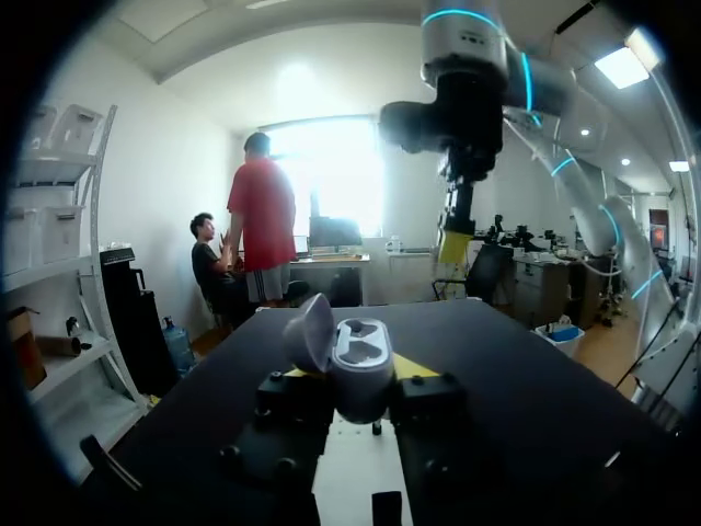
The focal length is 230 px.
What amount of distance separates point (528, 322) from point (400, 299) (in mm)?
1459

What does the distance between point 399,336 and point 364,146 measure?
2.746 meters

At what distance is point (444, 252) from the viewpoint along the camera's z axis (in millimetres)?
197

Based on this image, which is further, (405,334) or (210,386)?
(405,334)

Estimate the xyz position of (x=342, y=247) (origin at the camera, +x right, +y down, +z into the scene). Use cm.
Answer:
(-20.5, -23.2, 254.5)

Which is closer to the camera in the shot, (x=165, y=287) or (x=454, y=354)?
(x=454, y=354)

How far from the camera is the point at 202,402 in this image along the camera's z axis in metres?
0.225

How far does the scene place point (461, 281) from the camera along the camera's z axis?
166.4cm

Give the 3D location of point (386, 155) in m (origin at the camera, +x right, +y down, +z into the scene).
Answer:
(0.318, -1.423, 2.650)

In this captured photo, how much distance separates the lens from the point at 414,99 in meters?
2.143

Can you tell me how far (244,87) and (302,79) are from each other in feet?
2.065

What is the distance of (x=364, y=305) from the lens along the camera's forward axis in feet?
7.189

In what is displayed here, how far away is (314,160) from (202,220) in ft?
5.436

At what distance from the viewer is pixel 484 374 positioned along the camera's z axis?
0.288m

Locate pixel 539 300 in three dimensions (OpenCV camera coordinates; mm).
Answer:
(1325, 243, 1322)

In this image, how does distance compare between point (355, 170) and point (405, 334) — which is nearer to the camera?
point (405, 334)

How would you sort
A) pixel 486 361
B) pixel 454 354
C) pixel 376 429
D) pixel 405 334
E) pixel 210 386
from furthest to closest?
pixel 405 334 → pixel 454 354 → pixel 486 361 → pixel 210 386 → pixel 376 429

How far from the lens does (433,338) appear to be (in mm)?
435

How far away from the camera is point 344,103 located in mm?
2263

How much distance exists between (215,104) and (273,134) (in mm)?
1002

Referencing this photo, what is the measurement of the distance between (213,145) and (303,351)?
3.115 meters

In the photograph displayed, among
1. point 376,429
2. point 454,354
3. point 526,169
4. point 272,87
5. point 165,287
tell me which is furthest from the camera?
point 526,169

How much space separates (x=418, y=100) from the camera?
2.156 metres
